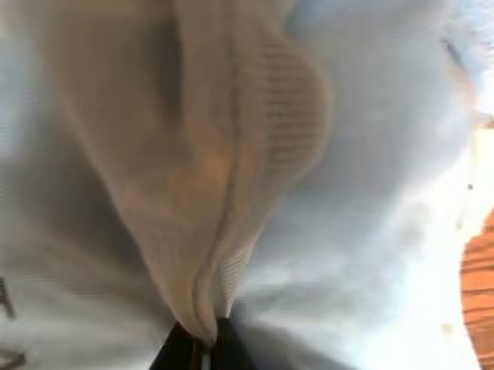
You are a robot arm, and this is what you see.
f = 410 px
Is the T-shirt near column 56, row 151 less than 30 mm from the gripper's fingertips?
no
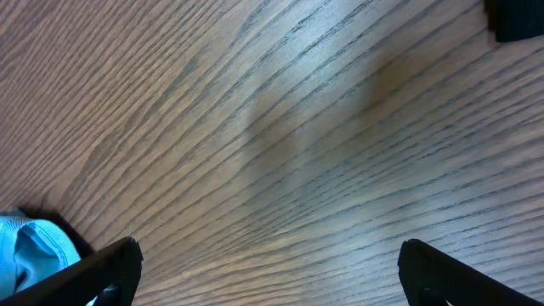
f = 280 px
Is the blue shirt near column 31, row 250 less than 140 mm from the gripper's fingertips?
no
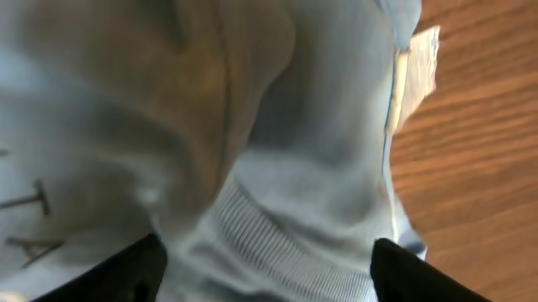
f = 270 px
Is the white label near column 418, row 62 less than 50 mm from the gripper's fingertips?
no
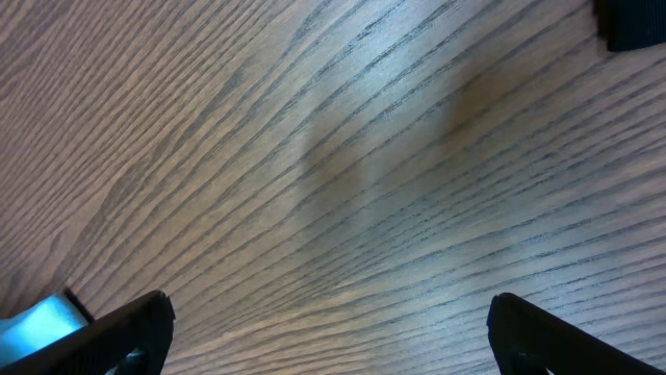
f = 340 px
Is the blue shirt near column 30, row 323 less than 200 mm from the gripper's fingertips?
no
